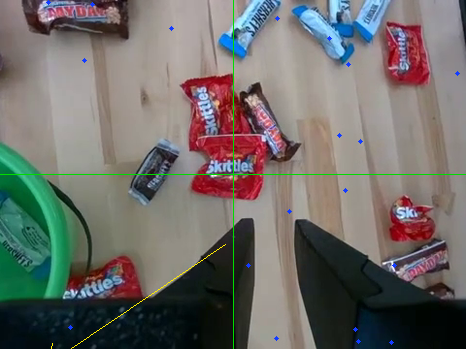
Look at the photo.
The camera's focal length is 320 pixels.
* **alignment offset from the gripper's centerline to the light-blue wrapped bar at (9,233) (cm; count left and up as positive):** (22.5, -8.7)
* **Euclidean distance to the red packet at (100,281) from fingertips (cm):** 26.5
